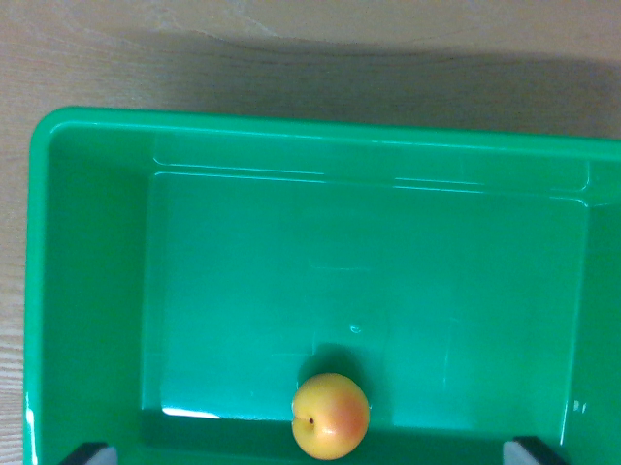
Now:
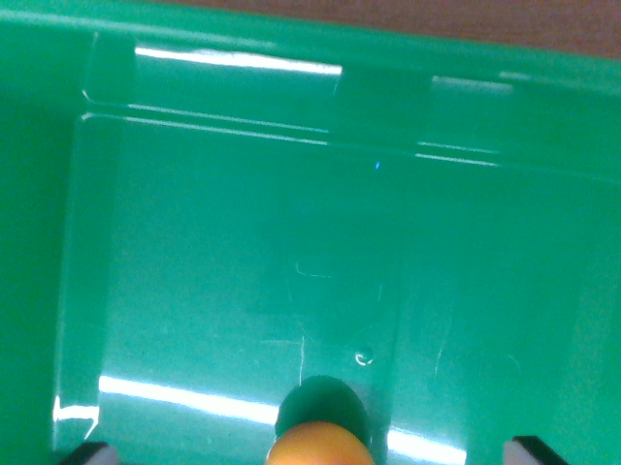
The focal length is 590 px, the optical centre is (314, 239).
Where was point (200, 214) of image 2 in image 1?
[238, 235]
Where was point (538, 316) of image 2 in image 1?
[474, 291]
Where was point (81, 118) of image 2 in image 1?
[154, 175]
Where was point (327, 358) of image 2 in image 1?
[331, 330]
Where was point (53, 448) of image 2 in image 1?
[142, 406]
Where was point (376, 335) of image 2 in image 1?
[364, 312]
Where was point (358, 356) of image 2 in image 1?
[352, 328]
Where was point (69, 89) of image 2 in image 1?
[151, 157]
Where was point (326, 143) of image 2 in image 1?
[325, 182]
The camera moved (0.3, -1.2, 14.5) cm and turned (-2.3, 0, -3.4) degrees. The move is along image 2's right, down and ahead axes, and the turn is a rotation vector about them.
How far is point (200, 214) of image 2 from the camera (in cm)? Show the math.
In image 1: (238, 235)
Lens distortion: small
Without the rotation = (238, 235) rotated by (2.3, 0, 3.4) degrees = (239, 207)
Parallax in x = 239 - 200 = 39 px
Pixels from centre = 239 - 314 = -75 px
Depth = (focal length * move right - pixels from centre * move ahead) / parallax = (590 * 0.3 - (-75) * 14.5) / 39 = (177 - (-1087.5)) / 39 = 1264.5 / 39 = 32.4 cm
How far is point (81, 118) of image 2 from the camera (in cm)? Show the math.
In image 1: (154, 175)
Lens distortion: small
Without the rotation = (154, 175) rotated by (2.3, 0, 3.4) degrees = (158, 141)
Parallax in x = 158 - 81 = 77 px
Pixels from centre = 158 - 314 = -156 px
Depth = (focal length * move right - pixels from centre * move ahead) / parallax = (590 * 0.3 - (-156) * 14.5) / 77 = (177 - (-2262)) / 77 = 2439 / 77 = 31.7 cm
